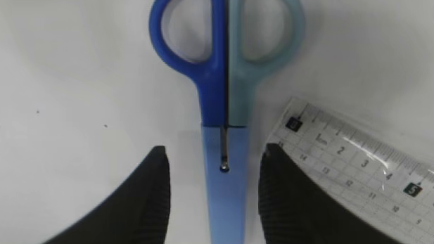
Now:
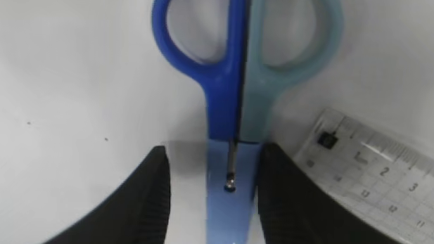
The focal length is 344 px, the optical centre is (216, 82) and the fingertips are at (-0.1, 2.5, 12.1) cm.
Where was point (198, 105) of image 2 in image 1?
[189, 98]
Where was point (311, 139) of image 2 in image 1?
[280, 123]
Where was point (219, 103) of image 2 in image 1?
[210, 95]
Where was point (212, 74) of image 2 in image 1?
[201, 70]
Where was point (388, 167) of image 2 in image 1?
[344, 147]
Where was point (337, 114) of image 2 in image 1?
[301, 101]
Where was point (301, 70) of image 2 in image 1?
[274, 63]
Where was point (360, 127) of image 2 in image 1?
[320, 112]
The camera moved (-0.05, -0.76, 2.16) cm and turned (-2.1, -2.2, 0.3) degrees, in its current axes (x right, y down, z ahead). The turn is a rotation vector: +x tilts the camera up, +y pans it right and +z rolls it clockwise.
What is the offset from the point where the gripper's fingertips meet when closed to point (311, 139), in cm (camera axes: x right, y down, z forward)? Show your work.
In image 1: (280, 123)
Lens distortion: small
With the camera's turn undone = (280, 123) rotated by (2.1, 2.2, -0.3) degrees = (294, 110)
Parallax in y = 110 − 139 = -29 px
Pixels from centre = 110 − 82 = 28 px
Depth = (focal length × move down − pixels from centre × move ahead) / parallax = (344 × (-0.76) − 28 × 2.16) / (-29) = (-261.44 − 60.48) / (-29) = -321.92 / (-29) = 11.1 cm
Right of the camera = (x − centre x) × depth / focal length = (311 − 216) × 11.1 / 344 = 3.1 cm
Down from the camera = (y − centre y) × depth / focal length = (139 − 82) × 11.1 / 344 = 1.8 cm
From the fingertips = (right, down, depth) − fingertips = (3.1, 1.8, 11.1) − (-0.1, 2.5, 12.1) = (3.2, -0.7, -1.0) cm
Would closing now pinch that exact spot? maybe
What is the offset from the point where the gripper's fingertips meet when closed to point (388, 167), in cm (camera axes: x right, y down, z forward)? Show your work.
In image 1: (344, 147)
Lens distortion: small
With the camera's turn undone = (344, 147) rotated by (2.1, 2.2, -0.3) degrees = (359, 134)
Parallax in y = 134 − 167 = -33 px
Pixels from centre = 134 − 82 = 52 px
Depth = (focal length × move down − pixels from centre × move ahead) / parallax = (344 × (-0.76) − 52 × 2.16) / (-33) = (-261.44 − 112.32) / (-33) = -373.76 / (-33) = 11.3 cm
Right of the camera = (x − centre x) × depth / focal length = (388 − 216) × 11.3 / 344 = 5.7 cm
Down from the camera = (y − centre y) × depth / focal length = (167 − 82) × 11.3 / 344 = 2.8 cm
From the fingertips = (right, down, depth) − fingertips = (5.7, 2.8, 11.3) − (-0.1, 2.5, 12.1) = (5.8, 0.3, -0.8) cm
Would closing now pinch that exact spot? no
